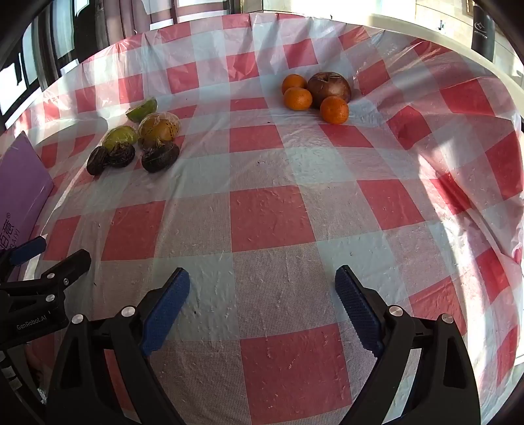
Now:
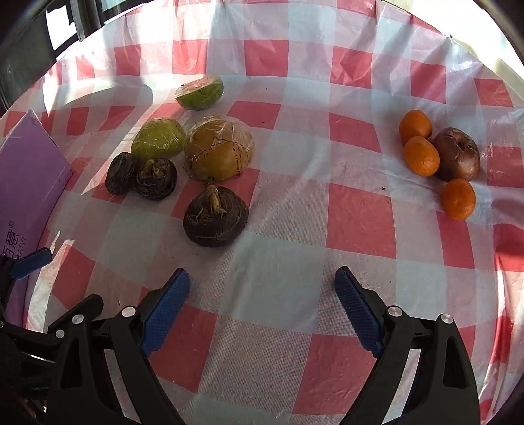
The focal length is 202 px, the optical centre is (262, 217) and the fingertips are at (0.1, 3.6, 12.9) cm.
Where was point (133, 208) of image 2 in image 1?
[107, 176]
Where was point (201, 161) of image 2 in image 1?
[149, 136]
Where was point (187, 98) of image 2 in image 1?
[134, 113]
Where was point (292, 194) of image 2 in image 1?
[205, 138]
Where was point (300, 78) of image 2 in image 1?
[208, 86]
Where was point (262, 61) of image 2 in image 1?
[180, 81]
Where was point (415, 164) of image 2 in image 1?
[292, 103]
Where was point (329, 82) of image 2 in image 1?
[229, 81]
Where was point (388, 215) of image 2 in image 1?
[274, 132]
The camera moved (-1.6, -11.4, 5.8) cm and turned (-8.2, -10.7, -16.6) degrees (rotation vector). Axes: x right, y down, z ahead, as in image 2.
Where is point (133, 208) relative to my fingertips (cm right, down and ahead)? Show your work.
Same point in image 1: (107, 176)
Lens distortion: too large to triangulate
Depth ≈ 14.6 cm
Right of the camera ≈ -10.9 cm
Down from the camera ≈ -0.8 cm
From the fingertips = (right, down, depth) − fingertips = (-10.9, -0.8, 14.6) − (0.1, 3.6, 12.9) = (-11.0, -4.4, 1.7) cm
Between the fingers? no
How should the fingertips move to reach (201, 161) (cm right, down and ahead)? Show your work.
Same point in image 1: (149, 136)
Lens distortion: too large to triangulate
Depth ≈ 14.3 cm
Right of the camera ≈ -4.6 cm
Down from the camera ≈ -4.2 cm
From the fingertips = (right, down, depth) − fingertips = (-4.6, -4.2, 14.3) − (0.1, 3.6, 12.9) = (-4.7, -7.8, 1.4) cm
Between the fingers? no
